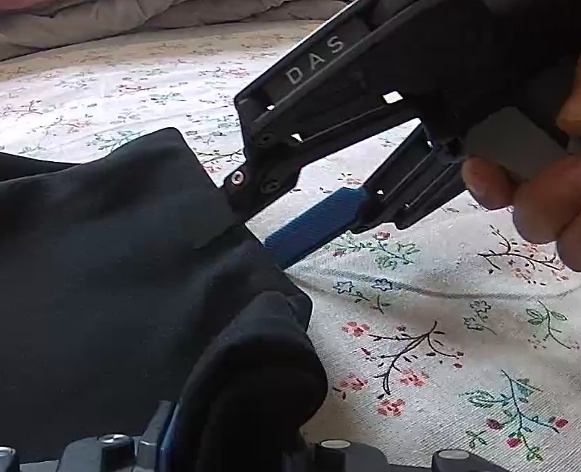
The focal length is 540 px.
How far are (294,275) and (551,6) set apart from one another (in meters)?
0.159

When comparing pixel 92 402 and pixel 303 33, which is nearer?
pixel 92 402

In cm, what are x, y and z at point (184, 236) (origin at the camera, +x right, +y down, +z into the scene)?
(-4.9, 0.0, 24.7)

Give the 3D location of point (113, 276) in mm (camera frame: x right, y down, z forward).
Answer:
(-77, 17, 226)

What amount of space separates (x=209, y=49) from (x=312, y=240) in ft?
1.744

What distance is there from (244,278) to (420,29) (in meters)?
0.125

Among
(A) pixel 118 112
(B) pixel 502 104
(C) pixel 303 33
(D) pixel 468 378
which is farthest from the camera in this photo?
(C) pixel 303 33

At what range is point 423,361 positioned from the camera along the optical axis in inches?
7.94

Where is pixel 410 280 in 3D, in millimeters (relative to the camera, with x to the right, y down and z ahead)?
(56, 20, 247)

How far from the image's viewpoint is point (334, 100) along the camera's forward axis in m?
0.159

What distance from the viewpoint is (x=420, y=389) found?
0.617ft

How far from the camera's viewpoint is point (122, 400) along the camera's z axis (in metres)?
0.168

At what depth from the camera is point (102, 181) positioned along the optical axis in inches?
10.67

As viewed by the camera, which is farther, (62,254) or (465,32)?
(62,254)

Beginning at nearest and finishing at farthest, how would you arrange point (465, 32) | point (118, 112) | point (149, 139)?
1. point (465, 32)
2. point (149, 139)
3. point (118, 112)

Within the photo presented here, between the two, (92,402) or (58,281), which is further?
(58,281)

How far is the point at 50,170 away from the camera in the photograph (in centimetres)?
28.3

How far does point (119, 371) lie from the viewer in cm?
18.0

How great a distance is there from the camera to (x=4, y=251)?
0.772 ft

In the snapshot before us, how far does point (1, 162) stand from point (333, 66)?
0.219 metres

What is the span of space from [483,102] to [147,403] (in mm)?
148

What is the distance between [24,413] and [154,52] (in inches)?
24.38

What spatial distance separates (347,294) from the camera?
0.235 meters
